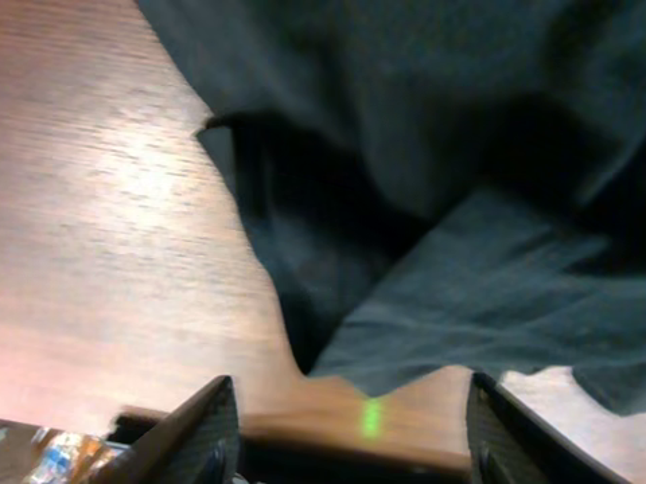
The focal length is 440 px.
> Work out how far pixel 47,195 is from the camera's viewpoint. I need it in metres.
Approx. 0.19 m
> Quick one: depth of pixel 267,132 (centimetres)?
Approx. 14 cm
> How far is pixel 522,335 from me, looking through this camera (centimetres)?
Approx. 16 cm
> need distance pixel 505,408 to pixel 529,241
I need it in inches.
Approx. 3 in
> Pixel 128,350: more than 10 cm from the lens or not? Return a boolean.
True
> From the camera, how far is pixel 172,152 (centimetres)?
Approx. 16 cm
